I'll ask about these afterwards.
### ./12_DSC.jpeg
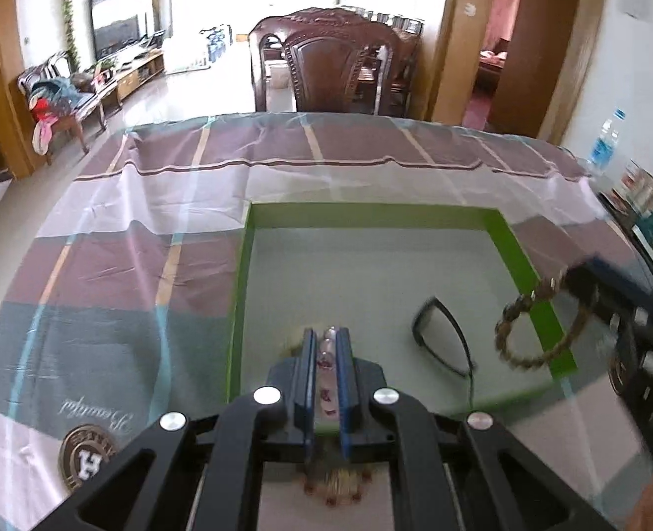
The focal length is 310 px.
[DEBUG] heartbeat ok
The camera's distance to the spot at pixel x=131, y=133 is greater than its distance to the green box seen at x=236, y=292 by 29.8 centimeters.
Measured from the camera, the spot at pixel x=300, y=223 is 30.3 centimeters away.
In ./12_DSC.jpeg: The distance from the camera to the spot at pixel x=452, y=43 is 153.6 centimeters.
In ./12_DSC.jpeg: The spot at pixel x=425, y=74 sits 187.3 centimeters from the camera.
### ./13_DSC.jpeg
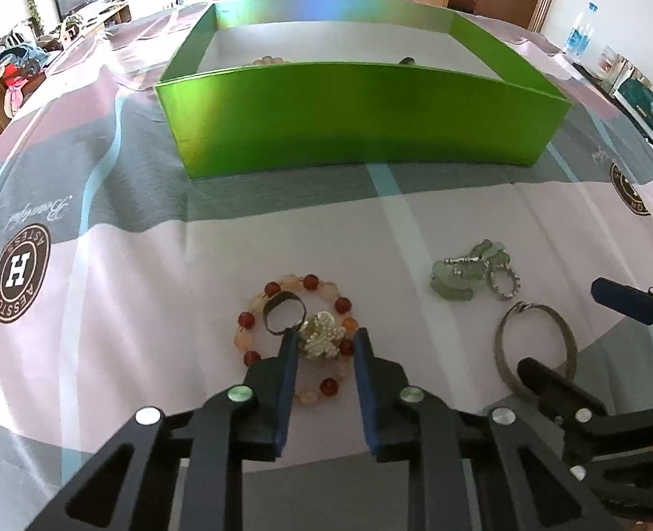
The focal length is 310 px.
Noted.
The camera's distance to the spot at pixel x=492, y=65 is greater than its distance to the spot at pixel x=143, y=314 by 8.7 centimeters.
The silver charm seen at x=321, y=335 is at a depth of 12.9 centimeters.
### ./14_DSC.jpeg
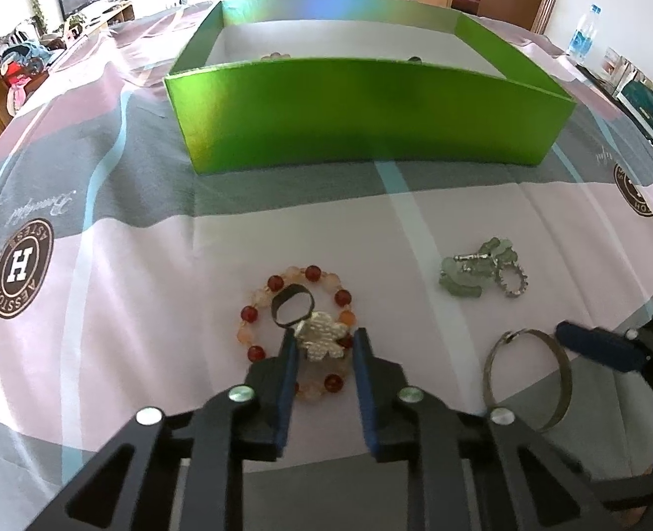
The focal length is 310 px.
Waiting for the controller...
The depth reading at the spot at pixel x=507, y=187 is 19.3 centimeters.
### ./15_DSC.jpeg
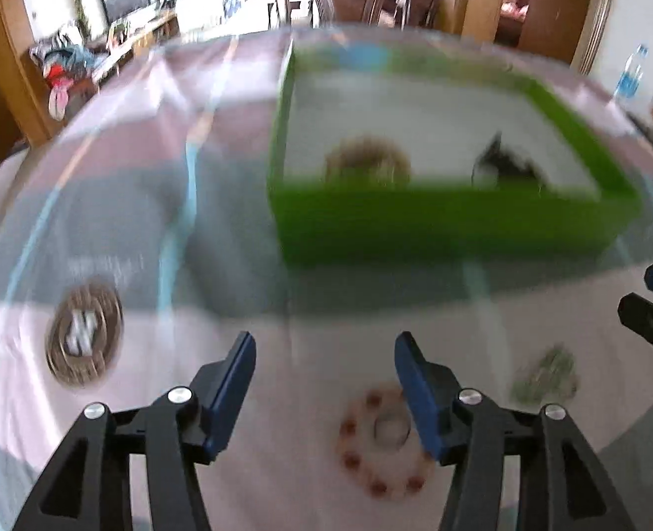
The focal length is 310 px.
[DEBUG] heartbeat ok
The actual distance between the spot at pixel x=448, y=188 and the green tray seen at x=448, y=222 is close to 2.7 centimeters.
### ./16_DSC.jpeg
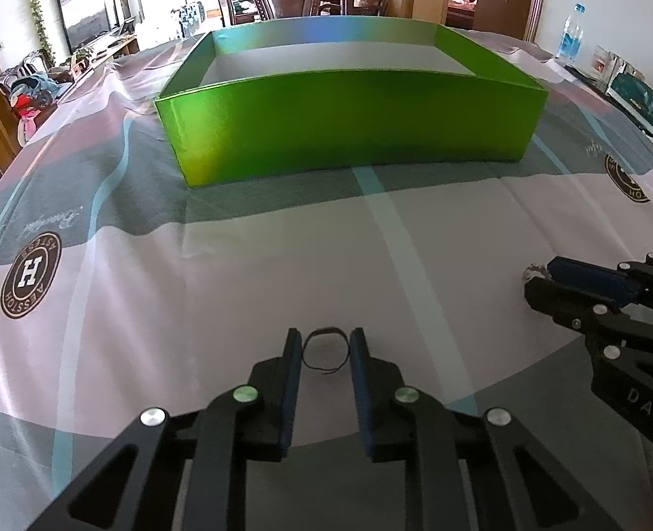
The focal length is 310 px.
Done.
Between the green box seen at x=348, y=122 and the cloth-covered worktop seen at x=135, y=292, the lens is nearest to the cloth-covered worktop.
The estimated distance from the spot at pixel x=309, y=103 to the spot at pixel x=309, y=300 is 11.1 centimeters.
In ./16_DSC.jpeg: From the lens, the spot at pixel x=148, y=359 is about 12.8 centimeters away.
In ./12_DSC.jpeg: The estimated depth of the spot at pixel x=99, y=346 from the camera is 24.1 centimeters.
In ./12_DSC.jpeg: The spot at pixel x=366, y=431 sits 7.0 centimeters from the camera.
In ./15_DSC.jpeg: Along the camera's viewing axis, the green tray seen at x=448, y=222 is 15.1 centimeters out.
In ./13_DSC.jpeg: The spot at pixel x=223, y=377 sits 12.5 centimeters from the camera.
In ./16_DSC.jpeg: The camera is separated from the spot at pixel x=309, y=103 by 15.9 centimeters.
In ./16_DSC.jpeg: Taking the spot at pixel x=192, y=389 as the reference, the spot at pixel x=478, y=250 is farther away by 4.5 centimeters.
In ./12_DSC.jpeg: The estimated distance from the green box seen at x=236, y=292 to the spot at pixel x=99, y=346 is 18.1 centimeters.
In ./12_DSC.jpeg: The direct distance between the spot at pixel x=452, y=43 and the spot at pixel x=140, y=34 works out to 453.4 centimeters.
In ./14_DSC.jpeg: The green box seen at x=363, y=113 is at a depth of 15.5 centimeters.
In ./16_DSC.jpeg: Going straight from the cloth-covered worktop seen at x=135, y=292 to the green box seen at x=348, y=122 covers 16.2 centimeters.
